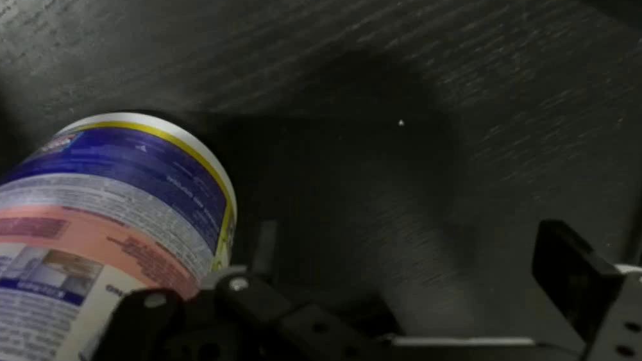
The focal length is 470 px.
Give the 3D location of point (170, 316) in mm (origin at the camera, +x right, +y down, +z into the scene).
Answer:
(-32, 29, 101)

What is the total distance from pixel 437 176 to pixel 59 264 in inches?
7.80

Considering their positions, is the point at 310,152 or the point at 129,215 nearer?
the point at 129,215

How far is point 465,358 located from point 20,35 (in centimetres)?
23.4

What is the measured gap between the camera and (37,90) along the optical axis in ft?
0.759

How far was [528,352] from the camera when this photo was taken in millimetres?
94

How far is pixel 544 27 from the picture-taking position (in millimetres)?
235

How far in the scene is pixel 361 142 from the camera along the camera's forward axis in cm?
25.5

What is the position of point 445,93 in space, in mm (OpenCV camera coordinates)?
(65, -45, 247)

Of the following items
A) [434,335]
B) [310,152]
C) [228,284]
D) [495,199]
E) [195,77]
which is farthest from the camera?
[434,335]

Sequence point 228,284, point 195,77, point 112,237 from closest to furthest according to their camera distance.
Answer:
point 228,284, point 112,237, point 195,77

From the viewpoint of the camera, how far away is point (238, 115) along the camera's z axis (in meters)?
0.244

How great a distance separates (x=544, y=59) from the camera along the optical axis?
242 millimetres

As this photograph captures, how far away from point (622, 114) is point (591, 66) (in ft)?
0.122

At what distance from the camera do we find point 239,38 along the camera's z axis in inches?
8.96

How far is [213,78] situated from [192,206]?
7.7 cm

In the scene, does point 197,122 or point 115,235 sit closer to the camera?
point 115,235

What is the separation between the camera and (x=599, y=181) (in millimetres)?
277

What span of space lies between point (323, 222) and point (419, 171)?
0.063 metres

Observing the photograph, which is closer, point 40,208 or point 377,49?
point 40,208

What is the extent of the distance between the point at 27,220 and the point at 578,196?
0.916ft

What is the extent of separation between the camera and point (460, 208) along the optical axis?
0.913 ft

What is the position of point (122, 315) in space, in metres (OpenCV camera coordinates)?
(-0.043, 0.029, 0.101)
